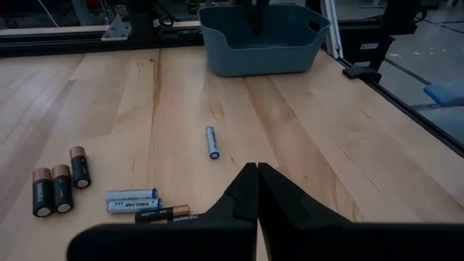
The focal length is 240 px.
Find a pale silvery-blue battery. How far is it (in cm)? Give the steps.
Location: (133, 194)
Endpoints: (104, 197), (156, 192)
Size in the image = √((156 − 104)² + (197 − 192)²) = 52 px
Physical size ≈ 4.3 cm
Depth = focal length × physical size ÷ size in the image = 240 × 4.3 ÷ 52 = 19.8 cm
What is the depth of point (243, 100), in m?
0.336
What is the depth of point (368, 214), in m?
0.199
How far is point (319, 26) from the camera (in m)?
0.395
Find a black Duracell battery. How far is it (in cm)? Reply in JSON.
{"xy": [42, 185], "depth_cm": 20.0}
